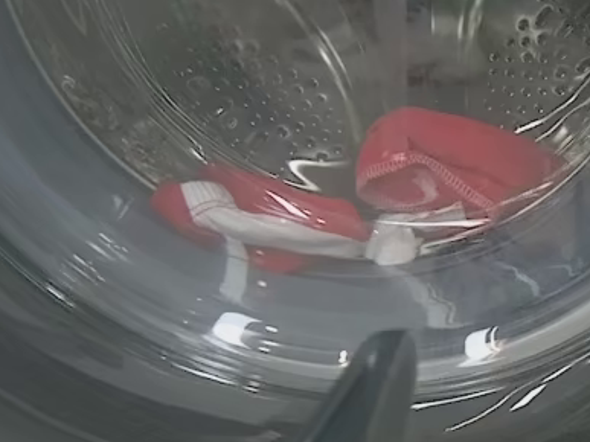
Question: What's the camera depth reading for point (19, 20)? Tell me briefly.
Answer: 0.351 m, roughly.

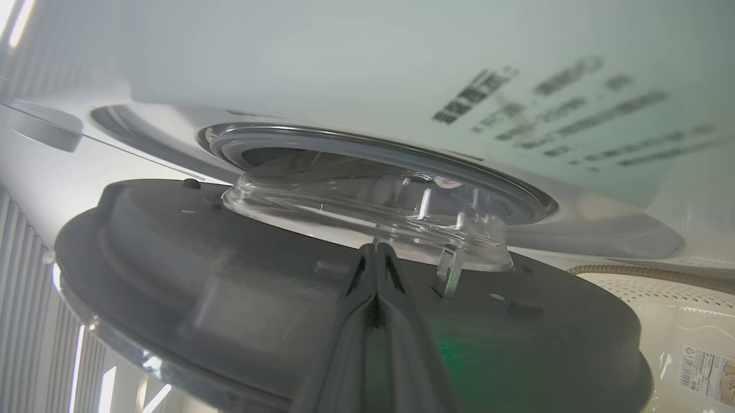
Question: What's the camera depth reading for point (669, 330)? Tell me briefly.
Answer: 0.340 m, roughly.

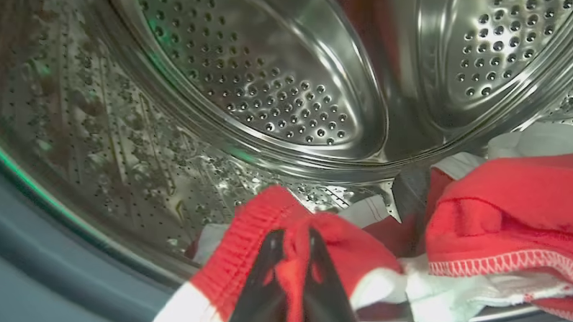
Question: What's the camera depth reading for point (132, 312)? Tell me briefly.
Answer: 0.152 m, roughly.

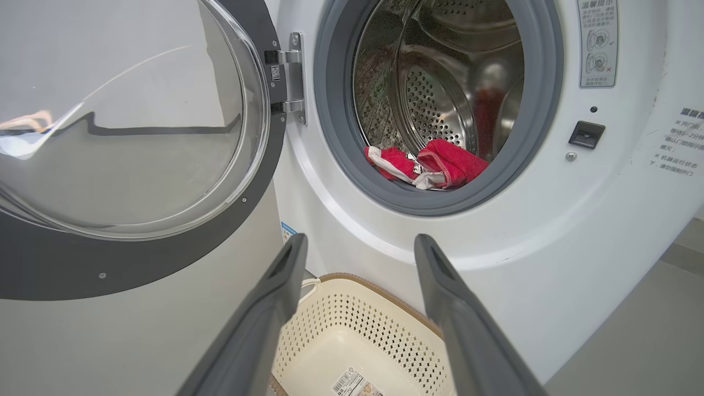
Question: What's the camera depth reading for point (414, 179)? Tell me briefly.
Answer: 0.476 m, roughly.

